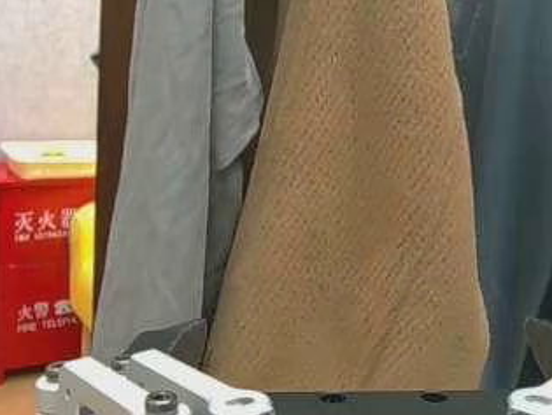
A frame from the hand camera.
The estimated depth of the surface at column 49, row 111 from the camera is 6.5 feet.
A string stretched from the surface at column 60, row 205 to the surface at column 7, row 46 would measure 1.6 feet.
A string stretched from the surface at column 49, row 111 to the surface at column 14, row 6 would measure 1.0 feet.
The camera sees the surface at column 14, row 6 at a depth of 6.1 feet.
